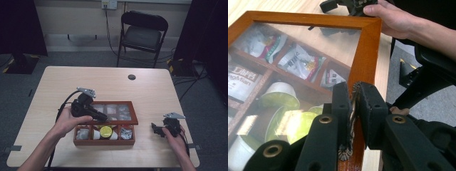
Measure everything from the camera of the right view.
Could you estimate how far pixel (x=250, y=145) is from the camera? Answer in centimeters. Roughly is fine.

13 cm

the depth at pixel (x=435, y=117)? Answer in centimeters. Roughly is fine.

144 cm

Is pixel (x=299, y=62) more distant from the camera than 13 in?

no

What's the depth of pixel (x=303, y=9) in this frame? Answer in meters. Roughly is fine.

0.37 m

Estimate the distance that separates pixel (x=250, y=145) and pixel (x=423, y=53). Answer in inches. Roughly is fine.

16 in

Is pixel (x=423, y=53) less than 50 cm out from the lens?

yes

